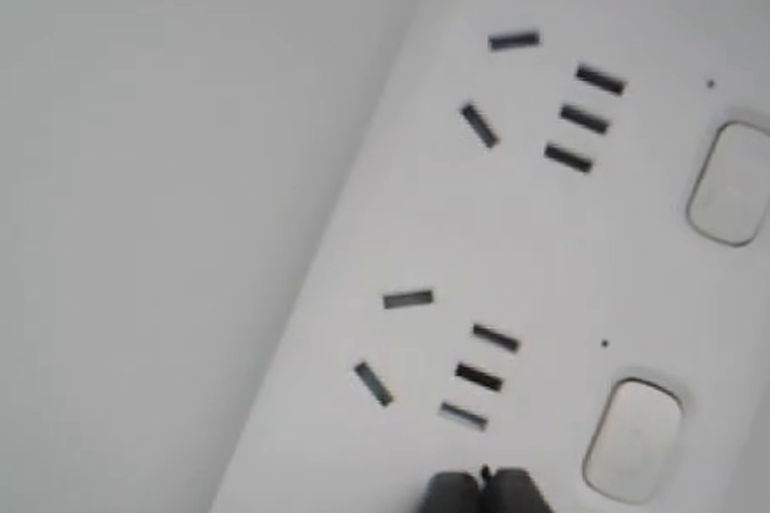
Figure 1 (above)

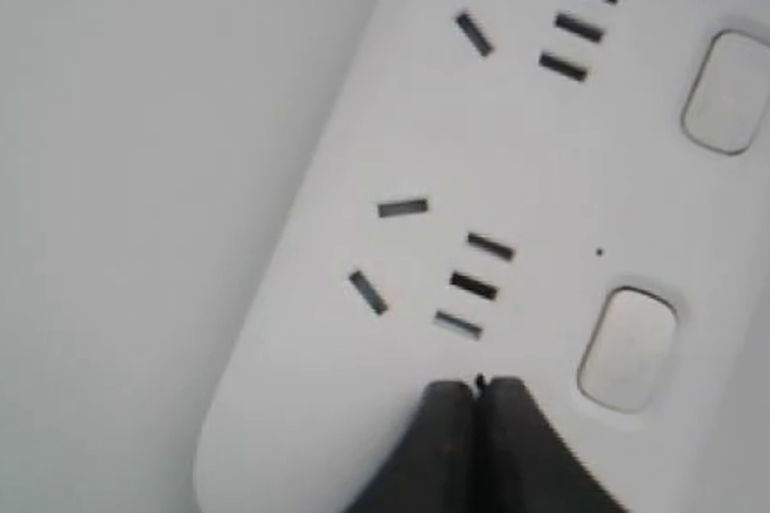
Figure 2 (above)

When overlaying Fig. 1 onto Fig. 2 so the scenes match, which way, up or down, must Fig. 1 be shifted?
up

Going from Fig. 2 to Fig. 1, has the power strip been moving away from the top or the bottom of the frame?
the top

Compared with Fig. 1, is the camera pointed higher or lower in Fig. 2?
lower

